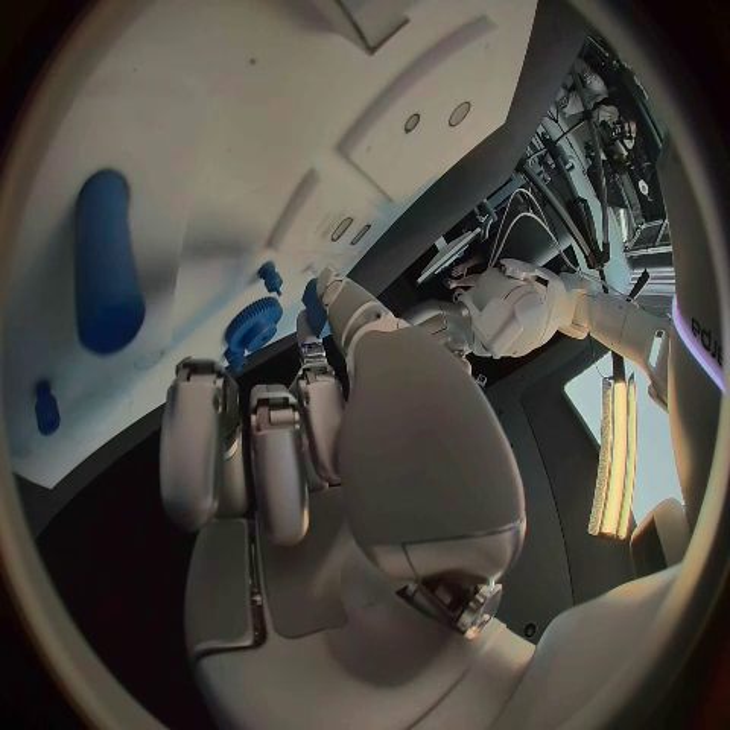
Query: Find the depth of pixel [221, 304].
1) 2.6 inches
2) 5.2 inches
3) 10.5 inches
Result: 2
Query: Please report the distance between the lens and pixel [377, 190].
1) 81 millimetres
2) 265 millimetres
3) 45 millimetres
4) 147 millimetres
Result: 4
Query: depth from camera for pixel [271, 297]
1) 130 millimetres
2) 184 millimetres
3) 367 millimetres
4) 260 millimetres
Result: 2
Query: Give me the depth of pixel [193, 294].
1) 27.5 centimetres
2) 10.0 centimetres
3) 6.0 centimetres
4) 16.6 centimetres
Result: 2
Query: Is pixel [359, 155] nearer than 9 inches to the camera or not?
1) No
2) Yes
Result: 2
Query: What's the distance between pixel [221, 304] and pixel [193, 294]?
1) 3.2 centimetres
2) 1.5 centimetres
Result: 1
